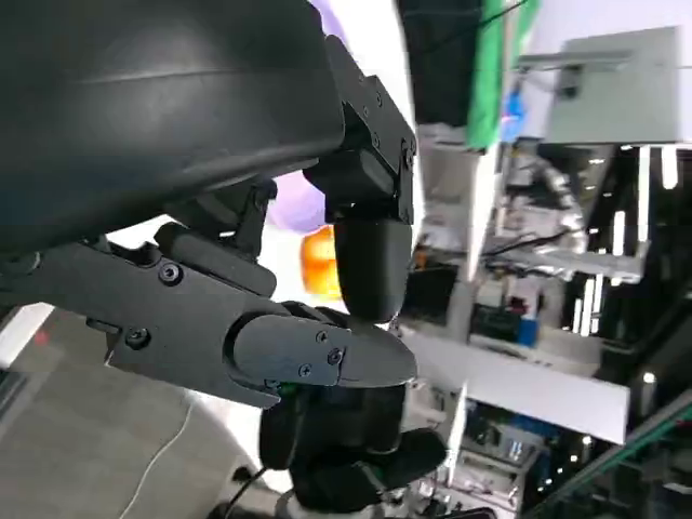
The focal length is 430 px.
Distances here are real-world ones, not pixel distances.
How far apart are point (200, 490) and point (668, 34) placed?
7.763 feet

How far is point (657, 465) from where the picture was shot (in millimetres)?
3585

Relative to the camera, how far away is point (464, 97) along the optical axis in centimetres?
104.1

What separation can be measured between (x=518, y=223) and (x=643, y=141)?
5.683ft

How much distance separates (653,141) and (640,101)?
176 millimetres

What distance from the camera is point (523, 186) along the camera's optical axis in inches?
121.56

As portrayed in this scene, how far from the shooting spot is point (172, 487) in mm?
1351

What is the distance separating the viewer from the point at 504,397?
2.82 metres

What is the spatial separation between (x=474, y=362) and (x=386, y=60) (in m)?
2.69

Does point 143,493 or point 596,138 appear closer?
point 143,493

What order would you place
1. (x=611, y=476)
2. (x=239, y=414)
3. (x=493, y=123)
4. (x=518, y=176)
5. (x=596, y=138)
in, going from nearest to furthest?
(x=239, y=414) < (x=493, y=123) < (x=596, y=138) < (x=518, y=176) < (x=611, y=476)

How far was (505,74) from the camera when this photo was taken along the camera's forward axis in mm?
1030

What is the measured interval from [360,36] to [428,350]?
283.2 cm

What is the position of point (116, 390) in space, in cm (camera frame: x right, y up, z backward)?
(-60.3, -33.4, -108.3)

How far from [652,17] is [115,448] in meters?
2.86

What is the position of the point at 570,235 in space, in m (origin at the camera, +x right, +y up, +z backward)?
(1.275, 0.153, -2.472)

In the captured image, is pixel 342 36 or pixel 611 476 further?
pixel 611 476

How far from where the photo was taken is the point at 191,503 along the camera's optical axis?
1.46 m

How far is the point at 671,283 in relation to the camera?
3.97 meters

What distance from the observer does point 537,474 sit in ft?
13.76

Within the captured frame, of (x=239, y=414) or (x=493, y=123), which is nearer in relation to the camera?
(x=239, y=414)

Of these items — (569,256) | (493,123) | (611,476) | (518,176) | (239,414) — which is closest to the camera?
(239,414)

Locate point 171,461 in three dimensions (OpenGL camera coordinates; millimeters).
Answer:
(-566, -631, -1326)
